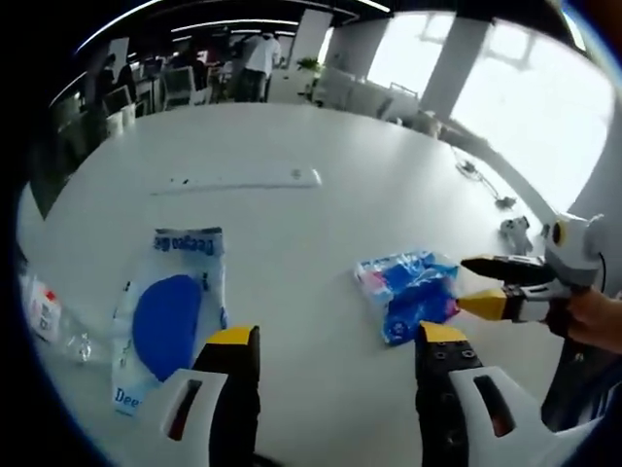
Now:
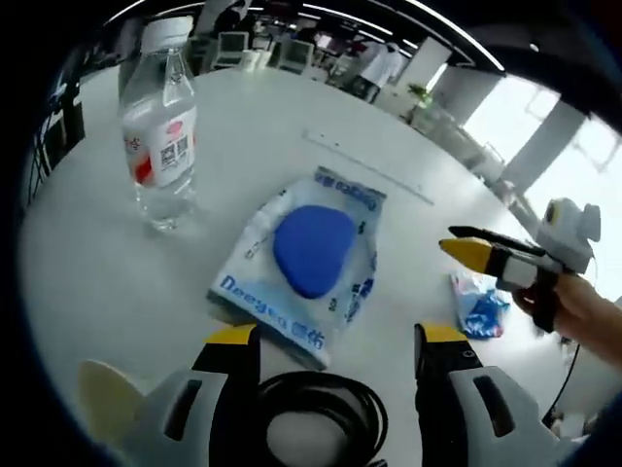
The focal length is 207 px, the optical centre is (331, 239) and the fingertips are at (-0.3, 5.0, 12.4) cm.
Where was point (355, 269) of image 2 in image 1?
[208, 334]
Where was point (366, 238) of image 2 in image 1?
[213, 292]
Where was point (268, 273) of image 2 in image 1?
[140, 373]
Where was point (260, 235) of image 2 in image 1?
[126, 340]
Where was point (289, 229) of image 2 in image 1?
[141, 322]
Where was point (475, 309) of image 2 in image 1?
[405, 300]
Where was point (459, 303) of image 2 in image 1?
[371, 304]
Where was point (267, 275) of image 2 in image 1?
[140, 375]
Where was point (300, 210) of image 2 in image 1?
[145, 295]
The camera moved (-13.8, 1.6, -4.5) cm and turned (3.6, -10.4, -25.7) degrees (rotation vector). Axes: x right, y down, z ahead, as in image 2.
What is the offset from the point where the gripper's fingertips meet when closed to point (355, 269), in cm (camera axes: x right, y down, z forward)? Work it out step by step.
In image 1: (208, 334)
Lens distortion: too large to triangulate
Depth by eye ~ 20.7 cm
Right of the camera = (x - centre x) * depth / focal length = (355 - 331) * 20.7 / 207 = 2.4 cm
Down from the camera = (y - centre y) * depth / focal length = (269 - 239) * 20.7 / 207 = 3.0 cm
From the fingertips = (right, down, depth) - fingertips = (2.4, 3.0, 20.7) - (-0.3, 5.0, 12.4) = (2.7, -2.0, 8.3) cm
Between the fingers? no
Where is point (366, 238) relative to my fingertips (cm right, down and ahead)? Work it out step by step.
In image 1: (213, 292)
Lens distortion: too large to triangulate
Depth by eye ~ 23.1 cm
Right of the camera = (x - centre x) * depth / focal length = (366 - 331) * 23.1 / 207 = 3.9 cm
Down from the camera = (y - centre y) * depth / focal length = (238 - 239) * 23.1 / 207 = -0.1 cm
From the fingertips = (right, down, depth) - fingertips = (3.9, -0.1, 23.1) - (-0.3, 5.0, 12.4) = (4.2, -5.1, 10.7) cm
Between the fingers? no
